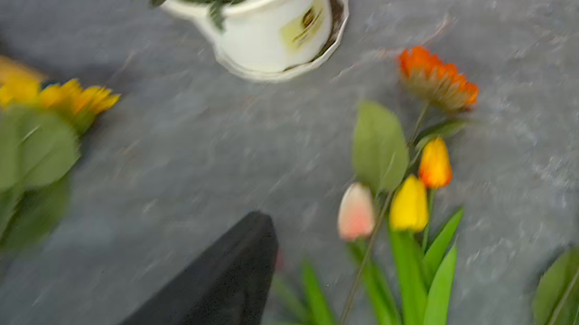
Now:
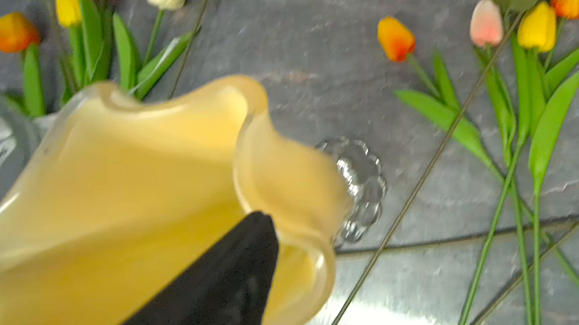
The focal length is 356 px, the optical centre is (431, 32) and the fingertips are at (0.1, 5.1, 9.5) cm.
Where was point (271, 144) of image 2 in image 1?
out of view
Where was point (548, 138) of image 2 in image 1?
out of view
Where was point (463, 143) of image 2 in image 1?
out of view
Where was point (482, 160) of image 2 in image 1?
out of view
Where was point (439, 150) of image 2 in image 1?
out of view
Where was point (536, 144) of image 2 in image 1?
out of view
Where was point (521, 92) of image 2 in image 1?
[402, 284]
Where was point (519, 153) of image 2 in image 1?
out of view
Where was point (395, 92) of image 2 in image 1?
out of view
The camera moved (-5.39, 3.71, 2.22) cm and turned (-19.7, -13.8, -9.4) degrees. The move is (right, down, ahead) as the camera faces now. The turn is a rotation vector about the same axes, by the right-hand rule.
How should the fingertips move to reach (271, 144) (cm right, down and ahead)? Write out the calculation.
In image 1: out of view, so can't triangulate
Depth: about 14.8 cm
Right of the camera: about -6.7 cm
Down from the camera: about 4.4 cm
From the fingertips = (right, down, depth) - fingertips = (-6.7, 4.4, 14.8) - (0.1, 5.1, 9.5) = (-6.8, -0.7, 5.3) cm
Would the fingertips close on that exact spot? no
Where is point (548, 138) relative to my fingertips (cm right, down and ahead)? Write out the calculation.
In image 1: out of view, so can't triangulate
Depth: about 32.1 cm
Right of the camera: about 10.5 cm
Down from the camera: about 8.9 cm
From the fingertips = (right, down, depth) - fingertips = (10.5, 8.9, 32.1) - (0.1, 5.1, 9.5) = (10.4, 3.8, 22.6) cm
Would the fingertips close on that exact spot? no
